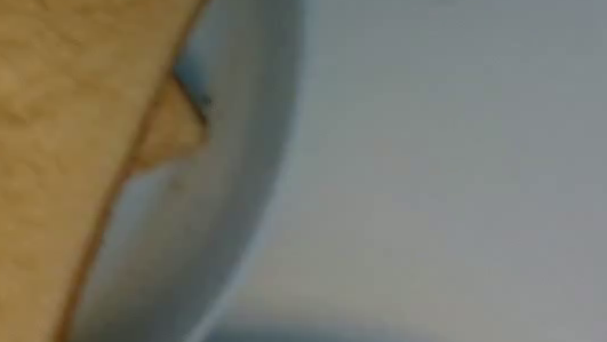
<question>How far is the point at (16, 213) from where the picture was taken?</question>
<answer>Approx. 170 millimetres.</answer>
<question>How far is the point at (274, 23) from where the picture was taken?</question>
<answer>Approx. 202 millimetres.</answer>
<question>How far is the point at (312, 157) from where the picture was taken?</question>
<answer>Approx. 217 millimetres.</answer>
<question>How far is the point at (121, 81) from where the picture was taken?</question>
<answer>Approx. 172 millimetres.</answer>
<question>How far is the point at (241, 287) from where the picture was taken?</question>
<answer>Approx. 217 millimetres.</answer>
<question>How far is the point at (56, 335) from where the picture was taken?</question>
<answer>Approx. 173 millimetres.</answer>
